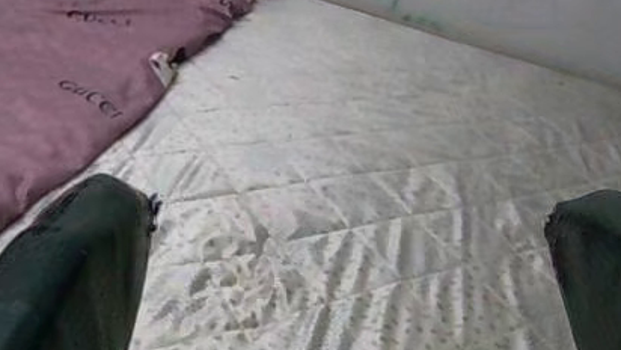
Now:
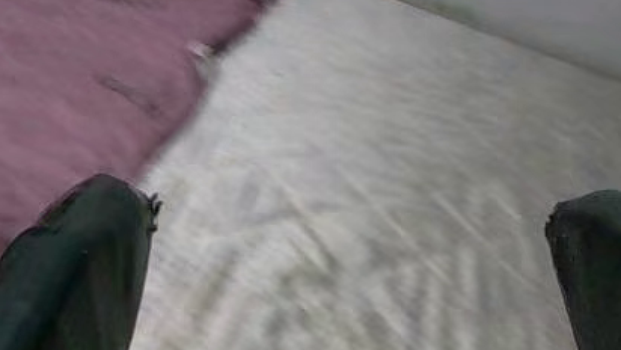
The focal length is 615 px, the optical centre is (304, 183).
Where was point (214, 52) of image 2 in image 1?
[174, 59]
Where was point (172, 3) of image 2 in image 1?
[138, 19]
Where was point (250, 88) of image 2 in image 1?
[206, 89]
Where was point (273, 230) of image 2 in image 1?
[207, 204]
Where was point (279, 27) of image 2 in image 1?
[241, 38]
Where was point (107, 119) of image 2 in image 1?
[63, 114]
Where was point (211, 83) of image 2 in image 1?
[167, 86]
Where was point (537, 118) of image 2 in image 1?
[489, 111]
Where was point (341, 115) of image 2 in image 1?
[291, 111]
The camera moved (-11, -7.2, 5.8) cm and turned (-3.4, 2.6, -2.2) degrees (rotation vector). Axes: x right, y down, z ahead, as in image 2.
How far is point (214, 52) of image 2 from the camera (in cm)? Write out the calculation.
Same point in image 1: (174, 59)
Lens distortion: small
Without the rotation = (174, 59) rotated by (3.4, -2.6, 2.2) degrees = (148, 13)
Disparity in x = 148 − 214 = -66 px
Pixels from centre = 148 − 304 = -156 px
Depth = (focal length × move right − pixels from centre × move ahead) ÷ disparity = (615 × (-11) − (-156) × 5.8) ÷ (-66) = (-6765 − (-904.8)) ÷ (-66) = -5860.2 ÷ (-66) = 88.8 cm
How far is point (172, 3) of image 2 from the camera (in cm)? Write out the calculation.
Same point in image 1: (138, 19)
Lens distortion: small
Without the rotation = (138, 19) rotated by (3.4, -2.6, 2.2) degrees = (112, -30)
Disparity in x = 112 − 172 = -60 px
Pixels from centre = 112 − 304 = -192 px
Depth = (focal length × move right − pixels from centre × move ahead) ÷ disparity = (615 × (-11) − (-192) × 5.8) ÷ (-60) = (-6765 − (-1113.6)) ÷ (-60) = -5651.4 ÷ (-60) = 94.2 cm
